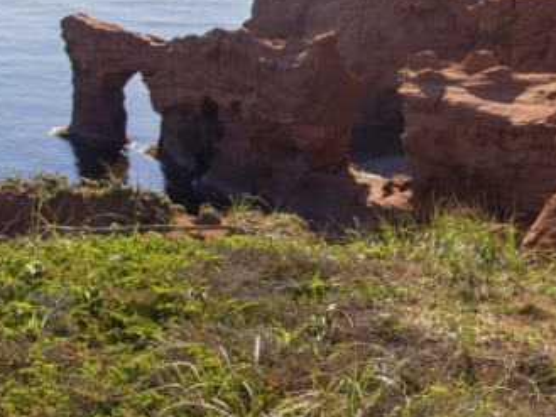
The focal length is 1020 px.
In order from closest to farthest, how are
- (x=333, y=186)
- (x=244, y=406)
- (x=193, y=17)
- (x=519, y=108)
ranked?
(x=244, y=406) → (x=519, y=108) → (x=333, y=186) → (x=193, y=17)

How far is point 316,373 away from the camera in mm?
4364

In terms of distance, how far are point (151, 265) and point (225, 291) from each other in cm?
59

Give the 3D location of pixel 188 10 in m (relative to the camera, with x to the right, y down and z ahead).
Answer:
(-6.47, -14.49, 75.27)

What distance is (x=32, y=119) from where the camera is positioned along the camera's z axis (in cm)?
4272

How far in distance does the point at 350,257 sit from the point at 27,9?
235 feet

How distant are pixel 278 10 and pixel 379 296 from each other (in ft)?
129

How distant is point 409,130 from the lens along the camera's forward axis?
2115cm

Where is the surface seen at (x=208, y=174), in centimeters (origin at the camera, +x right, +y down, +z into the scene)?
(-214, -108, 3252)

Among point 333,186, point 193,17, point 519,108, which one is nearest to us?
point 519,108

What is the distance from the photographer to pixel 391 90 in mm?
37187

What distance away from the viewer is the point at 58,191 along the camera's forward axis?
51.6ft

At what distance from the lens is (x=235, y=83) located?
31276 millimetres

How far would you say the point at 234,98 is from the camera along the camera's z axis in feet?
103

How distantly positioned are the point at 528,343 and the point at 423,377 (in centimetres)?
89

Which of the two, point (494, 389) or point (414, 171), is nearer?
point (494, 389)

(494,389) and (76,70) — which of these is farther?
(76,70)

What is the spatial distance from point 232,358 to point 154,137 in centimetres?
3684

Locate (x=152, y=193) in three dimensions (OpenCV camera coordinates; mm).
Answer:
(-2006, -256, 16937)

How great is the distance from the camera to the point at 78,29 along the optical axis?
3594 centimetres

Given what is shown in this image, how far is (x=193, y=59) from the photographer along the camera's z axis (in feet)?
107

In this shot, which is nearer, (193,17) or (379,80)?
(379,80)

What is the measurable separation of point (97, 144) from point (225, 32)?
9192 millimetres
